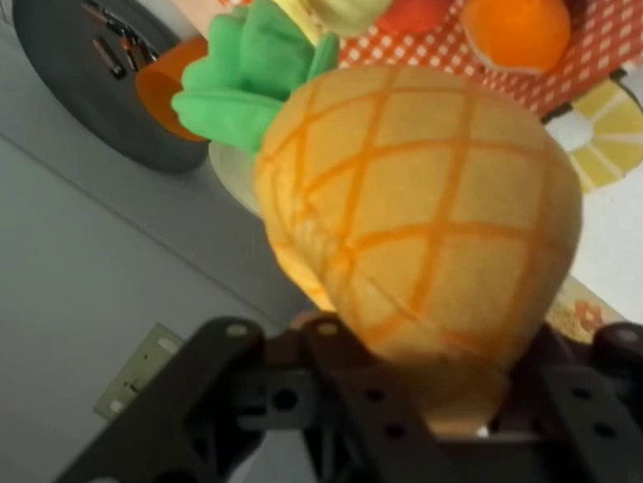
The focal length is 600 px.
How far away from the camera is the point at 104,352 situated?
2.105ft

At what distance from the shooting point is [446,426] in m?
0.092

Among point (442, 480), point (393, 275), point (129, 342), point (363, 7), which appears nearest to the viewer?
point (442, 480)

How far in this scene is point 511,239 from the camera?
0.117m

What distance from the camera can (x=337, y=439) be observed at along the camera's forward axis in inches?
4.17

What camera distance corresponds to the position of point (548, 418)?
0.312 ft

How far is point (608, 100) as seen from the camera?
0.263 m

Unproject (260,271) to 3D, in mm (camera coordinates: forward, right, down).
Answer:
(701, -71, 35)

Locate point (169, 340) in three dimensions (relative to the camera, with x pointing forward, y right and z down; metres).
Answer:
(0.661, -0.168, 0.110)

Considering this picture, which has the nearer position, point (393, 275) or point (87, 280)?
point (393, 275)

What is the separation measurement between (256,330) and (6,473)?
60.0 centimetres

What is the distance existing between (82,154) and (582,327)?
559mm

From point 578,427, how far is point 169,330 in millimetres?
612

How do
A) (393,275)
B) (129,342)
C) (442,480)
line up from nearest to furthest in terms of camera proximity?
(442,480) → (393,275) → (129,342)

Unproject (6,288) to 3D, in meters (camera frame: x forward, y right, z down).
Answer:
(0.633, -0.339, 0.050)

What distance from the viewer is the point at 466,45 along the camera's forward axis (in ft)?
1.133

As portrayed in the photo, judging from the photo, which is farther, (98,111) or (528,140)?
(98,111)

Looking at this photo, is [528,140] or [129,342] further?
[129,342]

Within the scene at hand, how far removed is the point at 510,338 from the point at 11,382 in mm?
627

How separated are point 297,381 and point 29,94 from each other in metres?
0.705

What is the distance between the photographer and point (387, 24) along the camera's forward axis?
33.5cm

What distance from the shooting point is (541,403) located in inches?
3.86
